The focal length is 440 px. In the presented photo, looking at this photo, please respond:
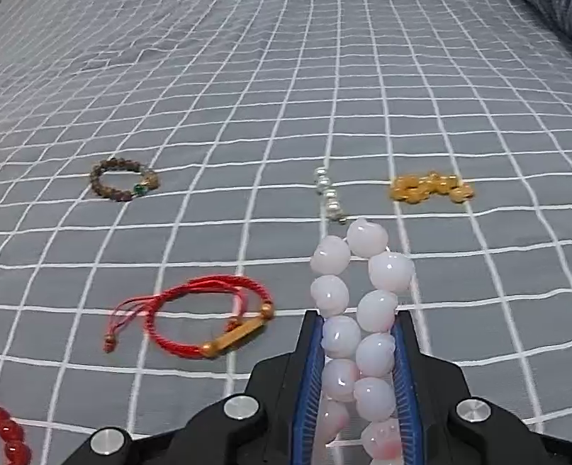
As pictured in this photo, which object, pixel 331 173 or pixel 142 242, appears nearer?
pixel 142 242

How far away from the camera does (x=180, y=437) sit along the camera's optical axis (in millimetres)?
69

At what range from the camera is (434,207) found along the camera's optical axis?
0.28 metres

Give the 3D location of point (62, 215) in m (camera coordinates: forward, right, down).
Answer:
(0.311, -0.177, -0.011)

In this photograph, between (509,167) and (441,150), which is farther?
(441,150)

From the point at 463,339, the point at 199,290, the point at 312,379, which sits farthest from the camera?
the point at 199,290

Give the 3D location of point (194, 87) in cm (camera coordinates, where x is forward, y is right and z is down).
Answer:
(47.7, -10.9, -16.4)

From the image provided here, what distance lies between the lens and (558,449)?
0.06 meters

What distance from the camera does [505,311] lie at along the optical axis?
21.1 centimetres

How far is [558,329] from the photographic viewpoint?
195mm

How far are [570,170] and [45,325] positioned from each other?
38.6 centimetres

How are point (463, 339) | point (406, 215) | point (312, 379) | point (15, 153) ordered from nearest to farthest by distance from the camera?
point (312, 379)
point (463, 339)
point (406, 215)
point (15, 153)

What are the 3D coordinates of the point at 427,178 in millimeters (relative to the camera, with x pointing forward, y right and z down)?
(291, 98, -37)

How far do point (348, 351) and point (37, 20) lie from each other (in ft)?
3.72

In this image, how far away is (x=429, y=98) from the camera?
0.41 metres

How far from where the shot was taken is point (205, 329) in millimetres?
226

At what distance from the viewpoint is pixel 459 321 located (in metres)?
0.21

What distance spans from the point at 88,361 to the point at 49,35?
0.86m

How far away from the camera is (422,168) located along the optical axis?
0.31 meters

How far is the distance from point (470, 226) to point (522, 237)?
0.03 m

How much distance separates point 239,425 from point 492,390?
0.514 feet

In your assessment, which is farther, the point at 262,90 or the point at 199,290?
the point at 262,90

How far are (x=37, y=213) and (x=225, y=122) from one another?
19.1 cm
